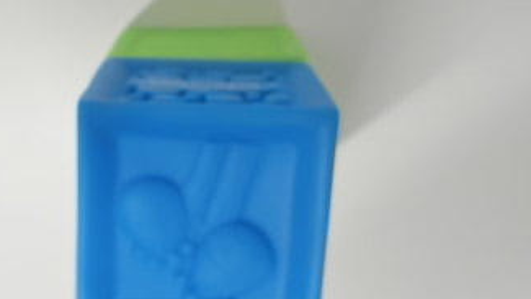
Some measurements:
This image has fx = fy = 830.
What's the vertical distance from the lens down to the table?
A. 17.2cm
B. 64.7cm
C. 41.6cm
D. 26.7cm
D. 26.7cm
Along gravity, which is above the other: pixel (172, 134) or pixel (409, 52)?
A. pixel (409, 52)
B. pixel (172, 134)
B. pixel (172, 134)
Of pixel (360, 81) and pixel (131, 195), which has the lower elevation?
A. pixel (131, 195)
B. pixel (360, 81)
B. pixel (360, 81)
